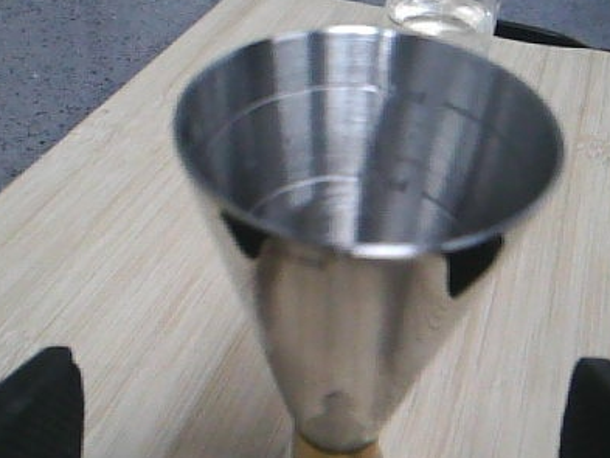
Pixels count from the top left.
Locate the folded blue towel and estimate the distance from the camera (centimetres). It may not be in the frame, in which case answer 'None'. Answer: None
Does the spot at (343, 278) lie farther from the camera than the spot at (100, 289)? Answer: no
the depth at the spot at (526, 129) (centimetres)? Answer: 9.9 cm, roughly.
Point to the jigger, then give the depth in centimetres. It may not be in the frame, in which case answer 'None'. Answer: (370, 179), 11.9 cm
